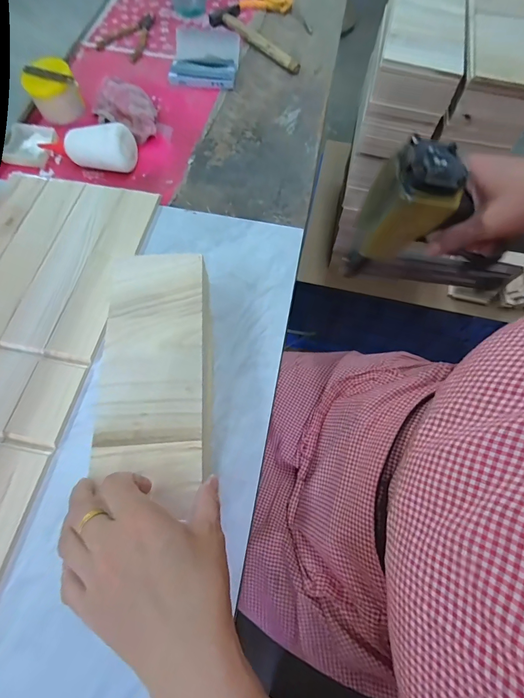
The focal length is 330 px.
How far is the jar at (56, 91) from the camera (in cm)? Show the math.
Opposite edges: (37, 59), (69, 124)
Physical span ≈ 12.2 cm
Span in the image = √((69 - 37)² + (124 - 59)²) = 72 px
Depth = focal length · physical span / span in the image = 330 · 12.2 / 72 = 55.9 cm
